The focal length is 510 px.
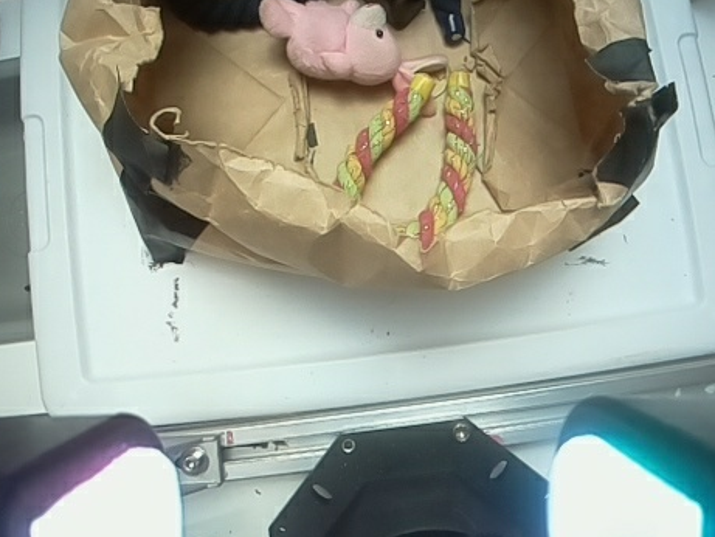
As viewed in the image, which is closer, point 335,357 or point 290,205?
point 290,205

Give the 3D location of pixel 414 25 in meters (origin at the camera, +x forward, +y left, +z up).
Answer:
(0.300, -0.034, 0.144)

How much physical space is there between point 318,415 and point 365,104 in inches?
7.20

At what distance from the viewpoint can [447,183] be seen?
29.0 cm

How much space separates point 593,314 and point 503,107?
0.13 meters

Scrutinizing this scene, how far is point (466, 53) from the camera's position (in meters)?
0.30

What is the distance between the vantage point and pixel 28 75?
31.6 cm

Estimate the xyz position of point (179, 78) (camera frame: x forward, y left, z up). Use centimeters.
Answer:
(29.5, 10.5, 11.2)

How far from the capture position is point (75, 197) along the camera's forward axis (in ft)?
1.02

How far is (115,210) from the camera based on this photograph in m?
0.31

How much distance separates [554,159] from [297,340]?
7.15 inches

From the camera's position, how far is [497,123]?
295mm

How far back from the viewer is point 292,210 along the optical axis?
0.20m

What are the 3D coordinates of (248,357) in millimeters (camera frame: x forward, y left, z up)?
(300, 64, -53)

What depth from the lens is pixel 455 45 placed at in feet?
0.98

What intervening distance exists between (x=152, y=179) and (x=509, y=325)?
0.683 ft

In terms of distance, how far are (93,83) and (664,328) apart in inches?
12.80

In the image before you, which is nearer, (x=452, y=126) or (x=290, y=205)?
(x=290, y=205)

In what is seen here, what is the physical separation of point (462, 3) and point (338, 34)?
8.4cm

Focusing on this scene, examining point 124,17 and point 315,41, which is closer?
point 124,17

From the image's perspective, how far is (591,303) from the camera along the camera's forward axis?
301 millimetres
